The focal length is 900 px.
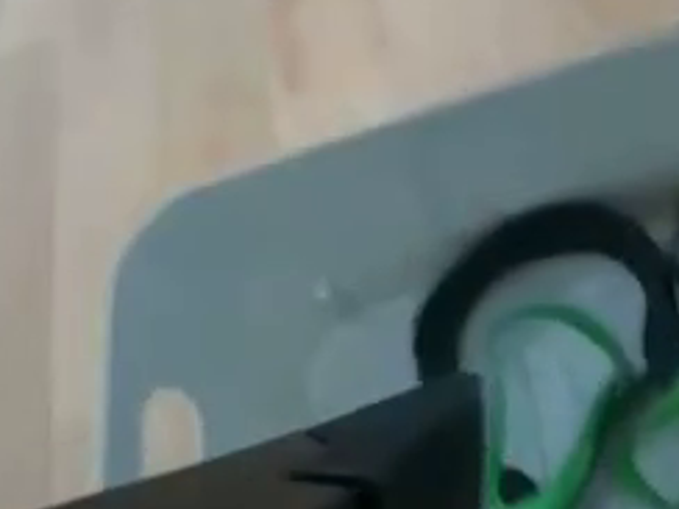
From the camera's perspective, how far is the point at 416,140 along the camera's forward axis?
0.667 ft

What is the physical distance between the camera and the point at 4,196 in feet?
1.240

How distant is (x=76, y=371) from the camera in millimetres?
328

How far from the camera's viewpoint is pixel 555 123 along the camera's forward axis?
0.199 metres

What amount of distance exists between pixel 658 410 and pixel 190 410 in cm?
11.9

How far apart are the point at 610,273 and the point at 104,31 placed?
24.1cm

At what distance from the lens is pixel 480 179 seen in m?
0.218

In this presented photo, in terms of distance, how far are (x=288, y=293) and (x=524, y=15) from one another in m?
0.124

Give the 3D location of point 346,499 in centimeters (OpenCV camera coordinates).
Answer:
(0.1, 1.7, 6.4)

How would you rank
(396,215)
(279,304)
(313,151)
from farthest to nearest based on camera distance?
(279,304), (396,215), (313,151)

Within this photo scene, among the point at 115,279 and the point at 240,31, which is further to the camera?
the point at 240,31

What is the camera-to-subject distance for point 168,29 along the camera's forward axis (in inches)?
14.60

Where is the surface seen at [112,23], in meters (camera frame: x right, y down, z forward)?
(-0.089, -0.094, 0.387)

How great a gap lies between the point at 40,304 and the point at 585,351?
7.96 inches

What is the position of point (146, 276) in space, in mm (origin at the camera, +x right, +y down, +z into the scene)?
(-43, 5, 223)

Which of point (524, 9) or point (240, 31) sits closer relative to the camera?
point (524, 9)

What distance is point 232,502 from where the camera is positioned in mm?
63

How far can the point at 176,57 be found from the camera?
0.363m

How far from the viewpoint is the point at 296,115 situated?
32.4 cm

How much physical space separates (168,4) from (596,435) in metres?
0.248

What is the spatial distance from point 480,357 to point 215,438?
74 millimetres

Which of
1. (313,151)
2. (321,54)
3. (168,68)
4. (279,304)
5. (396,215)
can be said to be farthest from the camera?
(168,68)

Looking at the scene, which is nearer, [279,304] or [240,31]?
[279,304]
